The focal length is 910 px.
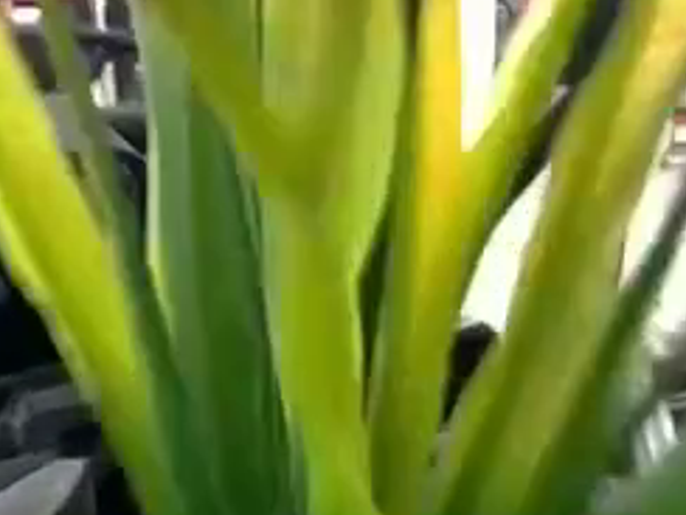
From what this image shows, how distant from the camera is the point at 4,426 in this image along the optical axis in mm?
166

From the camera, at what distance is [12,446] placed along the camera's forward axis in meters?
0.163

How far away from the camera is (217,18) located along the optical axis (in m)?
0.075

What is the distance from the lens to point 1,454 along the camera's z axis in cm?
16.3

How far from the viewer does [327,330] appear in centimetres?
8.1

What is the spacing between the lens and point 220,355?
8.7 cm
